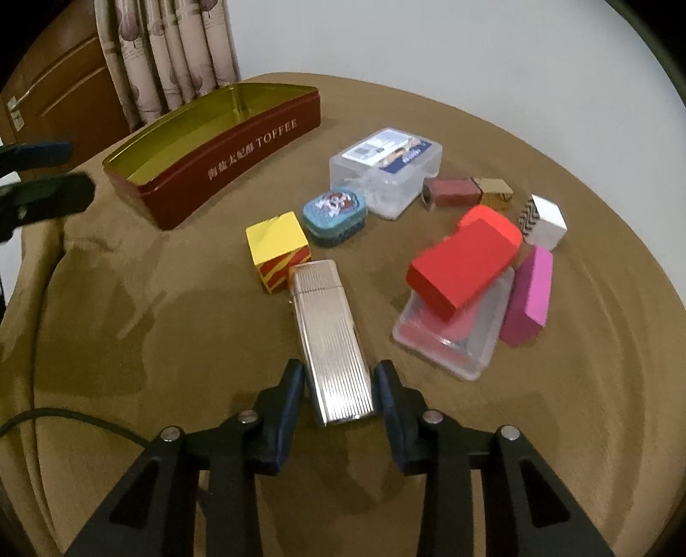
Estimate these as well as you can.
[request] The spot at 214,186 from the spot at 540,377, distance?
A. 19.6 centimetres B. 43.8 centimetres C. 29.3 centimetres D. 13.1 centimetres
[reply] C
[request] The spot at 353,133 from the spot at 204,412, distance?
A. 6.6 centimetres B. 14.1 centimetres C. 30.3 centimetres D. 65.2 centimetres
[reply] C
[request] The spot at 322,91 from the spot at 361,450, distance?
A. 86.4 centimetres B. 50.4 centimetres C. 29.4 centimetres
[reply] B
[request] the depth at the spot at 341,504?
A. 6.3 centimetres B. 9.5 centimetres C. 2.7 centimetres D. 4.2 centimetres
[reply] B
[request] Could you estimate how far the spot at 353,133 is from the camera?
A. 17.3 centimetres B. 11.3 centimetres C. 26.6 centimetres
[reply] C
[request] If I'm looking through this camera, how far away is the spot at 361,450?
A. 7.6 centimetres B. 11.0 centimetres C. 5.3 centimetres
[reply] B
